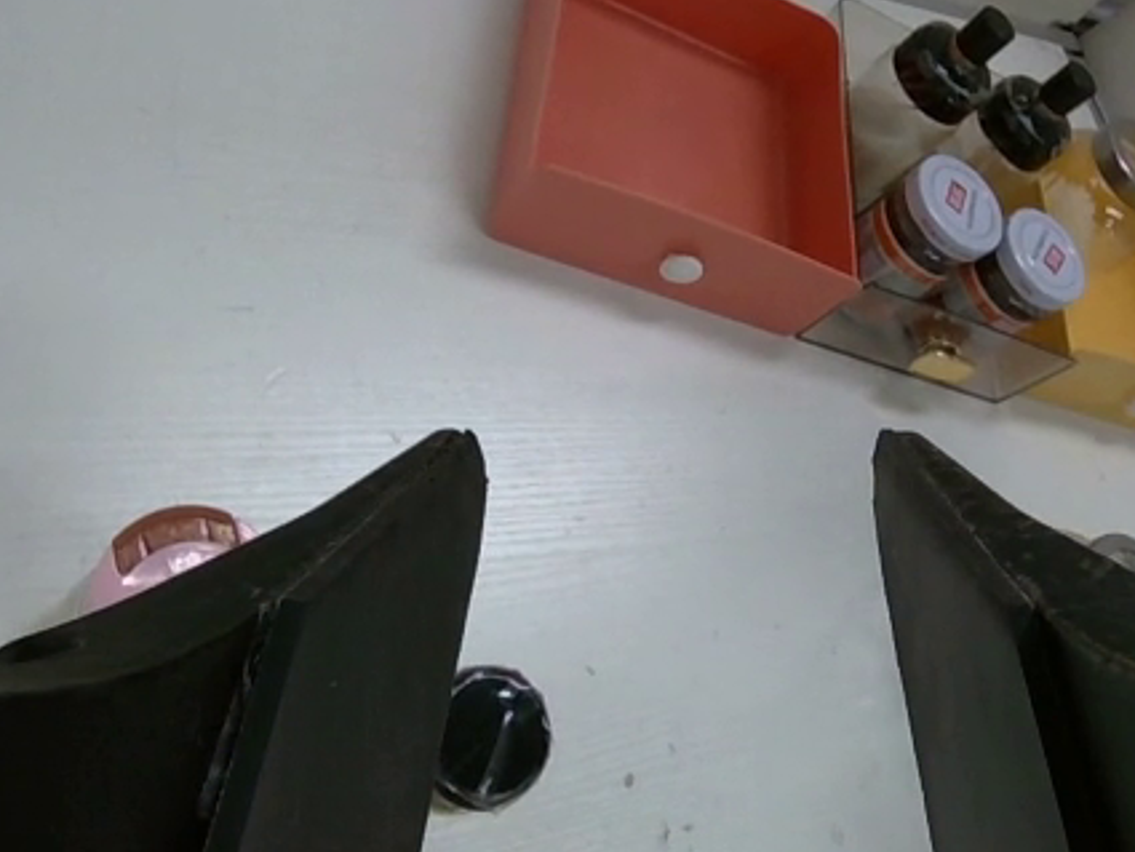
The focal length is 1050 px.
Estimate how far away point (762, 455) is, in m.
0.54
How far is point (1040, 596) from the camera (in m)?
0.08
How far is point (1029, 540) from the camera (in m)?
0.10
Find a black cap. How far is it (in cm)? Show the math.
Pixel: (492, 754)
Endpoints: (483, 810), (509, 671)
Apparent size = √((509 − 483)² + (810 − 671)²) = 141 px
True size ≈ 3.9 cm
Depth = focal length × true size ÷ apparent size = 1050 × 3.9 ÷ 141 = 29.0 cm
